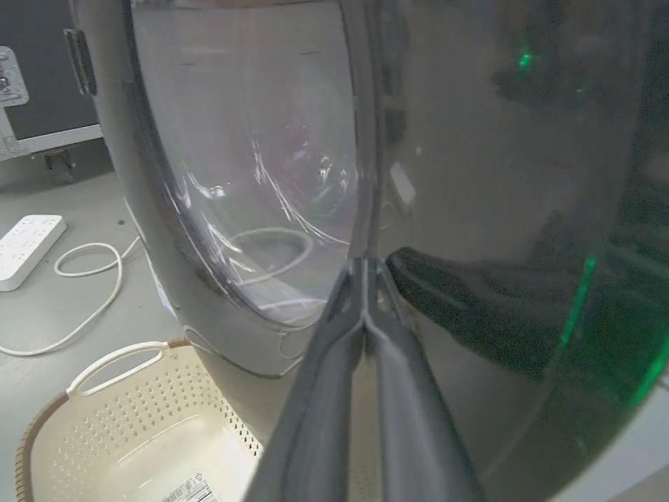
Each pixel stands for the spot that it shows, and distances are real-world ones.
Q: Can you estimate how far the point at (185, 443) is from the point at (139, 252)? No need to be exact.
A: approx. 49 cm
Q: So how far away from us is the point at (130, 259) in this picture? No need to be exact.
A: approx. 81 cm
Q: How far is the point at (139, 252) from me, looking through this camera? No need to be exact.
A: approx. 83 cm
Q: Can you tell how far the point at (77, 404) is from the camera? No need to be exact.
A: approx. 41 cm
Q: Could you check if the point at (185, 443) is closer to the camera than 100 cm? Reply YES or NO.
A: YES
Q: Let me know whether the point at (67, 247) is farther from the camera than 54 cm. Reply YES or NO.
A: YES
